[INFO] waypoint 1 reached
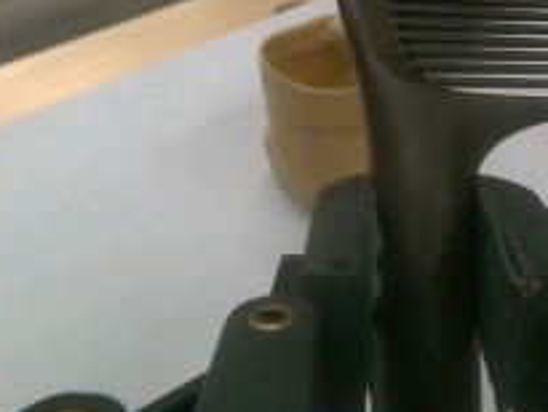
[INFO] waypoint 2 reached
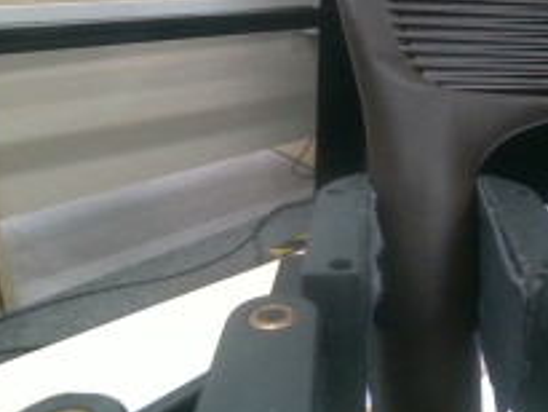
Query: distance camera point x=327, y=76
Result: About 51.1 inches from the camera.
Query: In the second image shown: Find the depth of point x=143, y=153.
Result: About 60.3 inches.
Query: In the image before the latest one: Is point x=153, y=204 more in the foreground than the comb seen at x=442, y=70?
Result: nope
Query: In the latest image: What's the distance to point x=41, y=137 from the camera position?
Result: Around 54.2 inches.
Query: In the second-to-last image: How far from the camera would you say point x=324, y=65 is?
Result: It's about 11.1 inches away.
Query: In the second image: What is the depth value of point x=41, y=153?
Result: Estimated at 54.8 inches.
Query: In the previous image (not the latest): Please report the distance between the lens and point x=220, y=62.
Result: Roughly 15.7 inches from the viewpoint.
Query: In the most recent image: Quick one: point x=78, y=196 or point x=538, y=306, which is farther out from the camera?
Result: Point x=78, y=196 is the more distant one.
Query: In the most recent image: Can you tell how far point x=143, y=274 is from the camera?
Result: The depth is 64.2 inches.
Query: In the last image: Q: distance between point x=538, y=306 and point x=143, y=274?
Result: Best guess: 63.5 inches.
